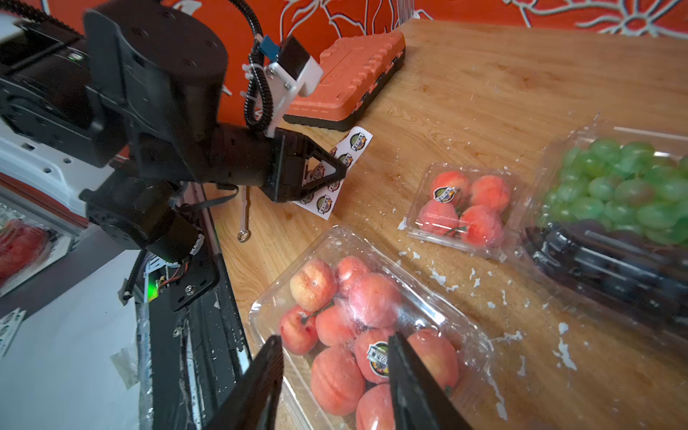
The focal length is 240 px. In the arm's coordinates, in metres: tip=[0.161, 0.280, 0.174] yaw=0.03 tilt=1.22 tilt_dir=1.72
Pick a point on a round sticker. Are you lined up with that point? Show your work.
Round sticker: at (378, 353)
Spot straight below the gripper: (386, 390)
Error right in the image ≈ 0.000 m
Error up in the image ≈ 0.019 m
Image right, in the arm's axes = (cos(yaw), sin(yaw)) = (cos(0.03), sin(0.03)) = (1.000, 0.030)
Image up, in the arm's axes = (-sin(yaw), cos(yaw)) = (-0.030, 1.000)
Move = error right × image right + error up × image up = 0.000 × (1.000, 0.030) + 0.019 × (-0.030, 1.000) = (-0.001, 0.019) m
Target = tip + move = (0.161, 0.280) + (-0.001, 0.019) = (0.160, 0.299) m
Length of the move = √((-0.001)² + 0.019²) = 0.019 m
Lined up (within 0.02 m)? 0.019 < 0.02, so yes
